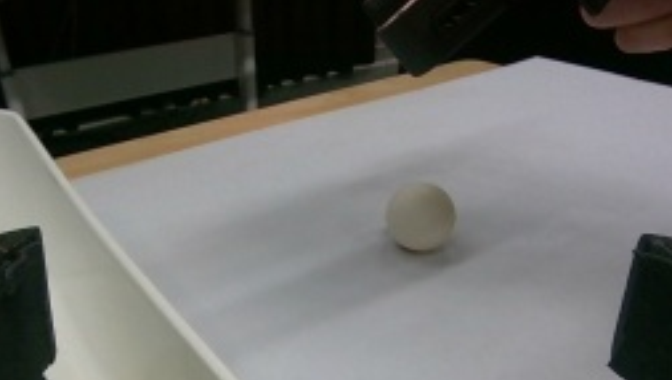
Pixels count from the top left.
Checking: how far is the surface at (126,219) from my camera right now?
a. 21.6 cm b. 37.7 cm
b
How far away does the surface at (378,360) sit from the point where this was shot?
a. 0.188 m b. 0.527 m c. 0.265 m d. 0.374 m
c
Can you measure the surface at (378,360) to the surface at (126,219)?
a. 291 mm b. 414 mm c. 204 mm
c
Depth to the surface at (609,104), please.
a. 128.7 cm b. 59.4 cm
b
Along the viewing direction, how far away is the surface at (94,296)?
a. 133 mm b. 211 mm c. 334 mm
b
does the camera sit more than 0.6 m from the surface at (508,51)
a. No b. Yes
b
